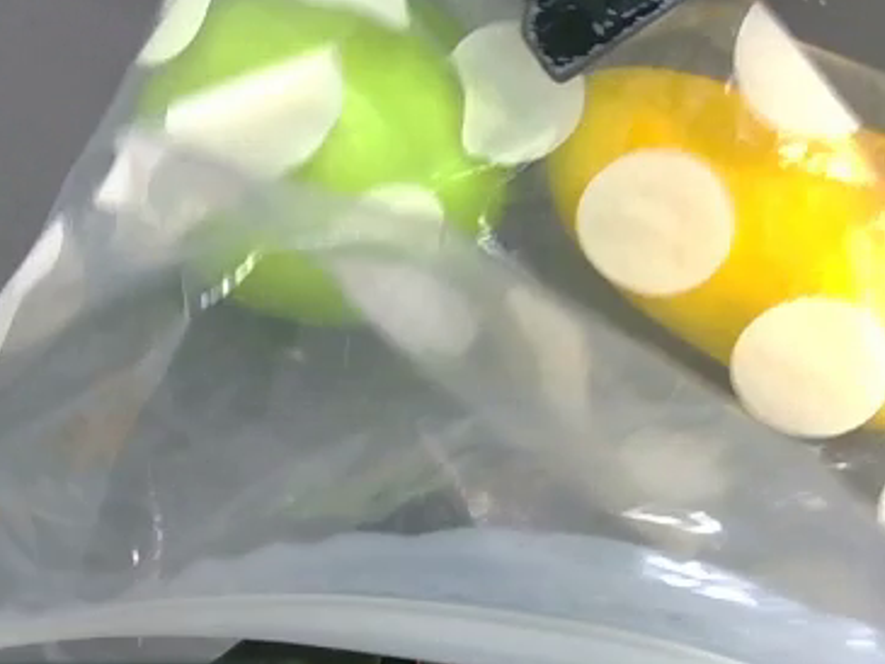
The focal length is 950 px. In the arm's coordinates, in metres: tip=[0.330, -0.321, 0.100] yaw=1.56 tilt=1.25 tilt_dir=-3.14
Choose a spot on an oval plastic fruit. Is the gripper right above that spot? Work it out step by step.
Oval plastic fruit: pixel (752, 238)
Where the gripper would land: (438, 593)
Error right in the image ≈ 0.061 m
Error up in the image ≈ 0.055 m
Image right, in the arm's axes = (cos(yaw), sin(yaw)) = (cos(1.56), sin(1.56)) = (0.011, 1.000)
Image up, in the arm's axes = (-sin(yaw), cos(yaw)) = (-1.000, 0.011)
Move = error right * image right + error up * image up = 0.061 * (0.011, 1.000) + 0.055 * (-1.000, 0.011) = (-0.054, 0.062) m
Goal = tip + move = (0.330, -0.321) + (-0.054, 0.062) = (0.276, -0.259) m
Length of the move = sqrt((-0.054)^2 + 0.062^2) = 0.082 m
Lined up (within 0.02 m)? 0.082 >= 0.02, so no
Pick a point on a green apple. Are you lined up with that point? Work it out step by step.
Green apple: pixel (316, 95)
Where the gripper would land: (438, 593)
Error right in the image ≈ -0.021 m
Error up in the image ≈ 0.085 m
Image right, in the arm's axes = (cos(yaw), sin(yaw)) = (cos(1.56), sin(1.56)) = (0.011, 1.000)
Image up, in the arm's axes = (-sin(yaw), cos(yaw)) = (-1.000, 0.011)
Move = error right * image right + error up * image up = -0.021 * (0.011, 1.000) + 0.085 * (-1.000, 0.011) = (-0.085, -0.020) m
Goal = tip + move = (0.330, -0.321) + (-0.085, -0.020) = (0.245, -0.341) m
Length of the move = sqrt((-0.085)^2 + (-0.020)^2) = 0.087 m
Lined up (within 0.02 m)? 0.087 >= 0.02, so no
